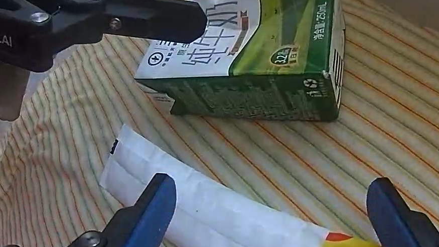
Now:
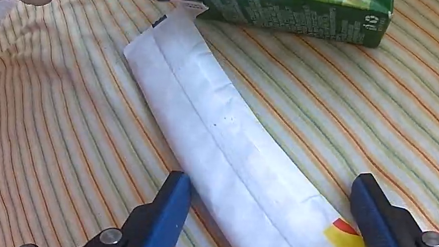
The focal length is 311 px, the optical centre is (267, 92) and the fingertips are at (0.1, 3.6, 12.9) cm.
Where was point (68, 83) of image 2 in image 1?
[75, 184]
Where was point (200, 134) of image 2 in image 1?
[180, 217]
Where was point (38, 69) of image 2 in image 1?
[50, 168]
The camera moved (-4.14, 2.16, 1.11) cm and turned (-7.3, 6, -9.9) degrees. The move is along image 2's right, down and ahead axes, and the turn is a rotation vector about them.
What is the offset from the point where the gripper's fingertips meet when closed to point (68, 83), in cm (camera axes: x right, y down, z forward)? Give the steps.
Same point in image 1: (75, 184)
Lens distortion: too large to triangulate
Depth by eye: about 16.5 cm
Right of the camera: about -12.4 cm
Down from the camera: about -0.5 cm
From the fingertips = (right, down, depth) - fingertips = (-12.4, -0.5, 16.5) - (0.1, 3.6, 12.9) = (-12.5, -4.1, 3.6) cm
Between the fingers? no
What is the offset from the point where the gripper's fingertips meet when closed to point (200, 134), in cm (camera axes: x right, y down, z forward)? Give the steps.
Same point in image 1: (180, 217)
Lens distortion: too large to triangulate
Depth by eye: about 13.0 cm
Right of the camera = (x - centre x) * depth / focal length = (200 - 267) * 13.0 / 311 = -2.8 cm
Down from the camera = (y - centre y) * depth / focal length = (134 - 92) * 13.0 / 311 = 1.8 cm
From the fingertips = (right, down, depth) - fingertips = (-2.8, 1.8, 13.0) - (0.1, 3.6, 12.9) = (-2.9, -1.8, 0.1) cm
Between the fingers? maybe
